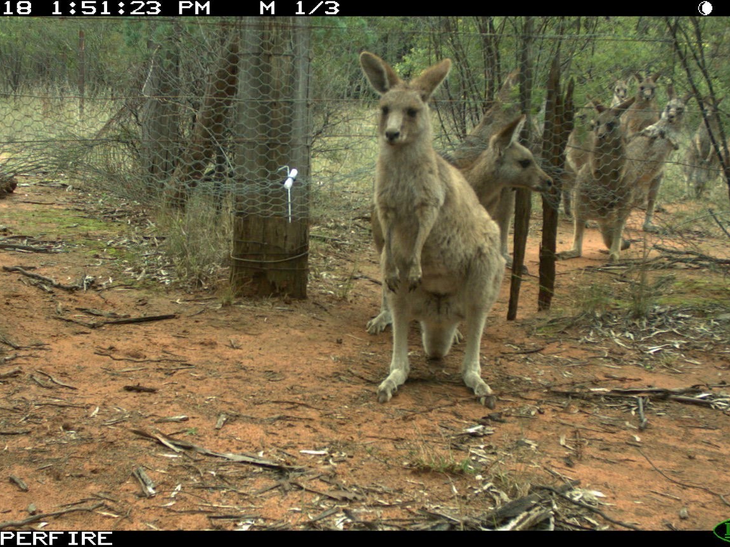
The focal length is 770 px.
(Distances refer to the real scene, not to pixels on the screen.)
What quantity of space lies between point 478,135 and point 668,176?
710 centimetres

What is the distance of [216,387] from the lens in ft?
14.6

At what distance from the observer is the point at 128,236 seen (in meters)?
7.79

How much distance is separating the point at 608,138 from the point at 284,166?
4.22 meters

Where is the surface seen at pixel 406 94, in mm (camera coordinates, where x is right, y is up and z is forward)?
(251, 1088, 4675)

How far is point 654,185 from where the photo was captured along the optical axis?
989 centimetres

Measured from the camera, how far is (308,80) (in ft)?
20.4

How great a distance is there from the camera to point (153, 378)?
14.8ft

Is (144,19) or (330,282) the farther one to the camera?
(330,282)

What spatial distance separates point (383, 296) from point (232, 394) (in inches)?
71.5

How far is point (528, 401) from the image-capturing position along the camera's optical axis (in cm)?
468

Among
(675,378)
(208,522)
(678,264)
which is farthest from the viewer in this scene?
(678,264)

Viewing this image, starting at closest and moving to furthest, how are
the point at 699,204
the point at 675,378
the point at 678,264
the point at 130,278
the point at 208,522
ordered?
the point at 208,522 < the point at 675,378 < the point at 130,278 < the point at 678,264 < the point at 699,204

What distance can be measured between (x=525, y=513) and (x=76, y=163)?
4.52m

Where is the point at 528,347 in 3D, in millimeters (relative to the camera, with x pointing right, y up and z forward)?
(1235, -564, 5860)

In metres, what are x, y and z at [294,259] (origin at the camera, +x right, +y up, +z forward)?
(-0.58, 0.11, 6.37)

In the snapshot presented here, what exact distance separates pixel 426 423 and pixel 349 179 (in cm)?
353

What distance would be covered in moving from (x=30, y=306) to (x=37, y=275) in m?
0.68

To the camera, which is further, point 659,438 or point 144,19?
point 144,19

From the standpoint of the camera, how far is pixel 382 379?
498 cm

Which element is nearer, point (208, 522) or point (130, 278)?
point (208, 522)

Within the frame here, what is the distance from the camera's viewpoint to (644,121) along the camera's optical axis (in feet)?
36.4

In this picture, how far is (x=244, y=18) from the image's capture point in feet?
19.5
